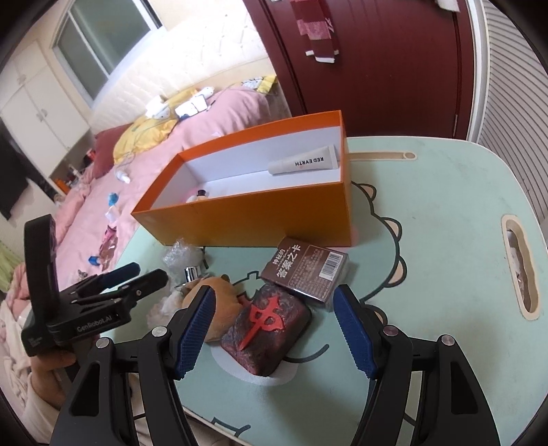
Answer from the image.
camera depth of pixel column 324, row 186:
12.5 cm.
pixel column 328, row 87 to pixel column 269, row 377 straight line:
90.3 cm.
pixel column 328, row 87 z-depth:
70.6 cm.
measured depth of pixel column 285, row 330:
11.9 cm.
